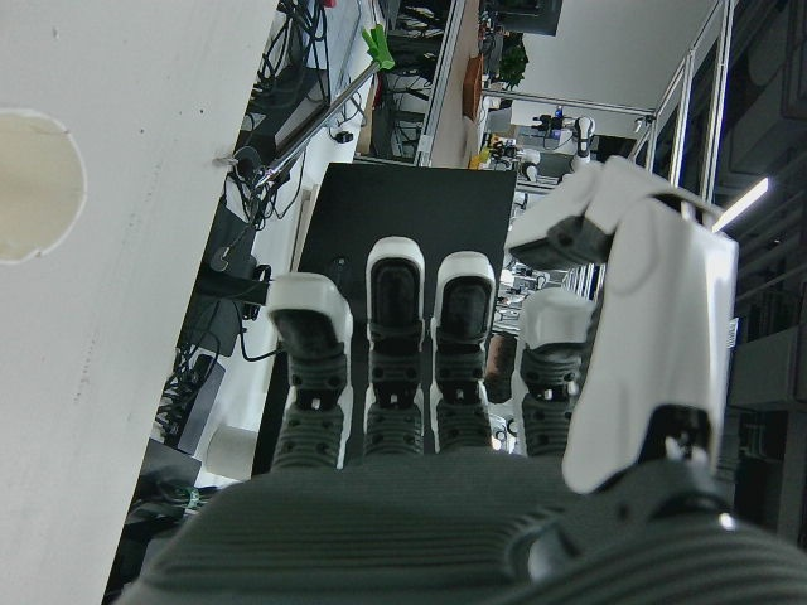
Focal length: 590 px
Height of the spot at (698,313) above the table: 0.380 m.
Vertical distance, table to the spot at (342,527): 0.332 m.
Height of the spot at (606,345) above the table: 0.368 m.
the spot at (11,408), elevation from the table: 0.000 m.
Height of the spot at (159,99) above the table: 0.000 m.
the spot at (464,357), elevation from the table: 0.340 m.
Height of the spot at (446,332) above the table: 0.332 m.
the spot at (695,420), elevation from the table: 0.380 m.
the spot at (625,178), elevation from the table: 0.369 m.
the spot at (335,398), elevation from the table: 0.302 m.
